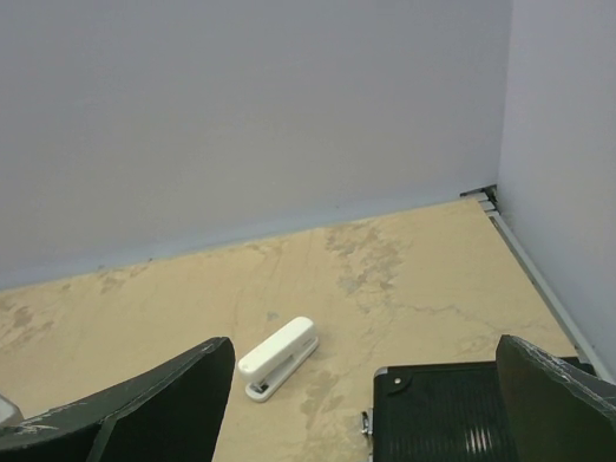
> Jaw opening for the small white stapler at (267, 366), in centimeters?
The true width of the small white stapler at (267, 366) is 4.8 cm.
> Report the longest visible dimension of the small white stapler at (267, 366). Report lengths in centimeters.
The span of the small white stapler at (267, 366) along its longest direction is 10.4 cm.
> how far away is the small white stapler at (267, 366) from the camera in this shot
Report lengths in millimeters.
From the viewpoint of this photo, the small white stapler at (267, 366) is 491 mm away.
